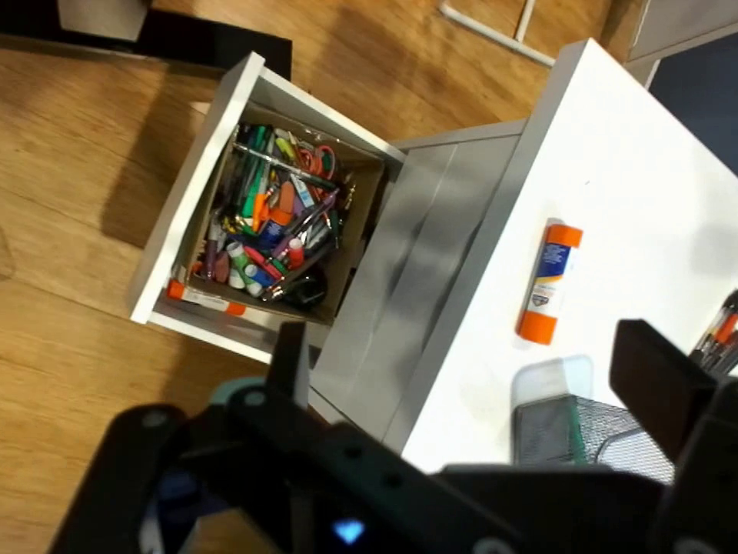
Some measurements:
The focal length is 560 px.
Along the camera's viewing axis, point (723, 465) is 89 millimeters out.
Along the camera's viewing axis, the cardboard box located at (355, 231) is 792 millimeters out.
Along the camera's viewing axis, the glue stick located at (550, 284) is 504 millimeters out.
Along the camera's viewing axis, the white tube located at (207, 299) is 708 millimeters out.
Along the camera's viewing axis, the counter located at (657, 224) is 582 millimeters out.
Along the camera's viewing axis, point (98, 518) is 83 millimeters out.
The segment joining the white tube located at (207, 299) and point (98, 518) has a length of 646 millimeters.
